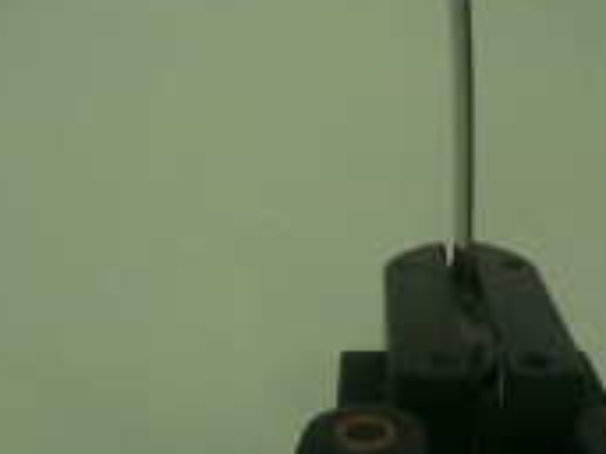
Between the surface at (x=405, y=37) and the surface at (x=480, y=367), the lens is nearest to the surface at (x=480, y=367).
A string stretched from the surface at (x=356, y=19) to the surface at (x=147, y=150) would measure 7.1 cm.
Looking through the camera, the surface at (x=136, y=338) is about 21.0 cm away.
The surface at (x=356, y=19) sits 21.7 cm from the camera.
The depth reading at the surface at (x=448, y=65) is 20.0 cm.
